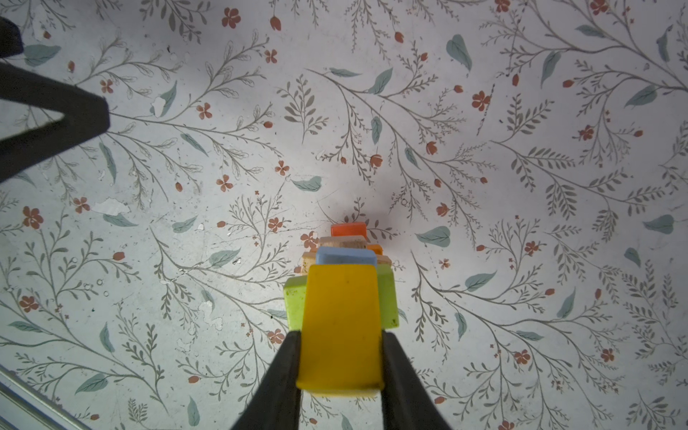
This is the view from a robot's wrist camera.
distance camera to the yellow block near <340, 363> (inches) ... 3
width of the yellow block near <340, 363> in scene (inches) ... 1
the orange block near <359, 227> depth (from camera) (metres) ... 0.20
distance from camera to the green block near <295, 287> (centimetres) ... 13
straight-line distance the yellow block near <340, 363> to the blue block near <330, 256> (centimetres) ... 4
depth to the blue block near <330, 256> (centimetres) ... 12
